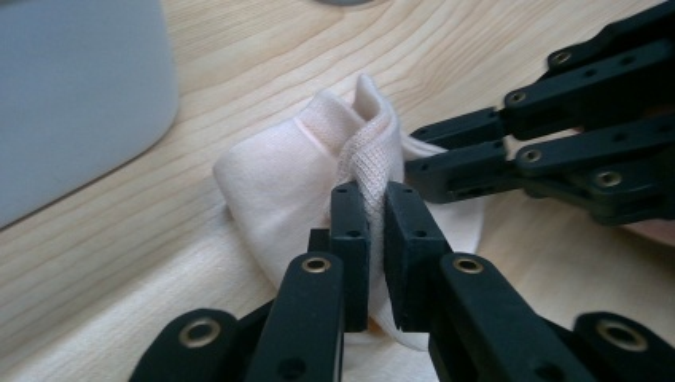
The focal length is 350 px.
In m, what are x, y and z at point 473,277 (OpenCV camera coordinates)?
(0.026, 0.016, 0.065)

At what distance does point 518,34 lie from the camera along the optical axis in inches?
9.20

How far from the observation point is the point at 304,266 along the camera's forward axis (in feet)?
0.230

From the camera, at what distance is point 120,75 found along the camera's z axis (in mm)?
101

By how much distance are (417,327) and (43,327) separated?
0.375 ft

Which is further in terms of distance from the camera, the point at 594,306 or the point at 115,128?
the point at 594,306

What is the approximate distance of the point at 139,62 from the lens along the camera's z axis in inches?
4.12

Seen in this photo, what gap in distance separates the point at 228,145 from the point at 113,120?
4.6 centimetres

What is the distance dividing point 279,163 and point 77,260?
0.256ft

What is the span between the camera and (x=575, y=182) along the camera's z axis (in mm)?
110

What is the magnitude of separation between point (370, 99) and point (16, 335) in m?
0.132

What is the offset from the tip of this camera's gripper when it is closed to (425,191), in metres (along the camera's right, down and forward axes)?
(0.023, -0.007, 0.015)

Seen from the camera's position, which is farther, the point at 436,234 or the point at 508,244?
the point at 508,244

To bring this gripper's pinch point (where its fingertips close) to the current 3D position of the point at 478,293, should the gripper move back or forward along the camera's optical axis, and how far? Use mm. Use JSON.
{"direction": "back", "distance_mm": 53}

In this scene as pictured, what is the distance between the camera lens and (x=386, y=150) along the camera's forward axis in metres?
0.102

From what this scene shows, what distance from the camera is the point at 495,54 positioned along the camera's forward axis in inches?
8.59

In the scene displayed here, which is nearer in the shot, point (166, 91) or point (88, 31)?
point (88, 31)

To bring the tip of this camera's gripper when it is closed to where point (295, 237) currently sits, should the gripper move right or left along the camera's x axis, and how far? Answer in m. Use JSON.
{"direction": "left", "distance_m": 0.023}

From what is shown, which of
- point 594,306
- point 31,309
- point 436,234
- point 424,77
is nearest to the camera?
point 436,234

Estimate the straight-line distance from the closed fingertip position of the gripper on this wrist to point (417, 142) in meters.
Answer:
0.037

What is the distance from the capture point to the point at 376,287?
98 millimetres

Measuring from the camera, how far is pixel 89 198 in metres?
0.128

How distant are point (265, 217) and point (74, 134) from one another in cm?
6.3

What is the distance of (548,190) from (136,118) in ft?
0.470

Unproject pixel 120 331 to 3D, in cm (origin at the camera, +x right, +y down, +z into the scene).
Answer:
(-7.0, 4.5, 11.1)

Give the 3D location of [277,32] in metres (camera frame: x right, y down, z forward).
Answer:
(-0.033, -0.087, 0.188)

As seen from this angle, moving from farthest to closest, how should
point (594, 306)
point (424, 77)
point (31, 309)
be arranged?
point (424, 77), point (594, 306), point (31, 309)
